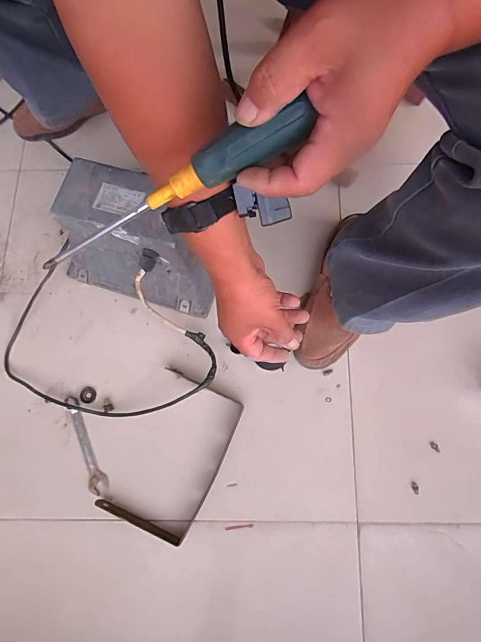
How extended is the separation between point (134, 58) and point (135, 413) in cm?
49.9

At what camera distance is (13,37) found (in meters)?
0.471

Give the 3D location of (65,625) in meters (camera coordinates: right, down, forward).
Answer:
(-0.244, 0.429, 0.572)

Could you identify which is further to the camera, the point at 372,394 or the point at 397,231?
the point at 372,394

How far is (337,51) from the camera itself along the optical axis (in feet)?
0.629

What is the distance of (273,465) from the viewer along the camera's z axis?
593mm

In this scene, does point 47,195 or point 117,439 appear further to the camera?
point 47,195

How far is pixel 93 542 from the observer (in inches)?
23.55

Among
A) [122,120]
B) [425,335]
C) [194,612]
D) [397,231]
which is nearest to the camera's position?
[122,120]

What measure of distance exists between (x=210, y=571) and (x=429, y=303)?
1.559 feet

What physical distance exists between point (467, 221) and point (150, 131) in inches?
10.30

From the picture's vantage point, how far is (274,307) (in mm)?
394

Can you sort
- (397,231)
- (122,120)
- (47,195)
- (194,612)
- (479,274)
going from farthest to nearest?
(47,195) → (194,612) → (397,231) → (479,274) → (122,120)

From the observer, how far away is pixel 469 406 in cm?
59.5

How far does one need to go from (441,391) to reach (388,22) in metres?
0.553

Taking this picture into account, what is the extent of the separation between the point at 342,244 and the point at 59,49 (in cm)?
45.7

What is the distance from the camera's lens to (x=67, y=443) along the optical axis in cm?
62.7

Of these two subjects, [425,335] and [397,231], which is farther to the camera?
[425,335]

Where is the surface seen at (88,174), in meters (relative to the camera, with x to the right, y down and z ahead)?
(-0.210, -0.205, 0.544)

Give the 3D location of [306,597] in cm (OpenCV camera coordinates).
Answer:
(9.5, 38.8, 55.5)

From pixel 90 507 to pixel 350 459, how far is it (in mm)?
395

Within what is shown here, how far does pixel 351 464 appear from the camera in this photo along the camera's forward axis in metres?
0.587

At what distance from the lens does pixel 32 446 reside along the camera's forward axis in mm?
630
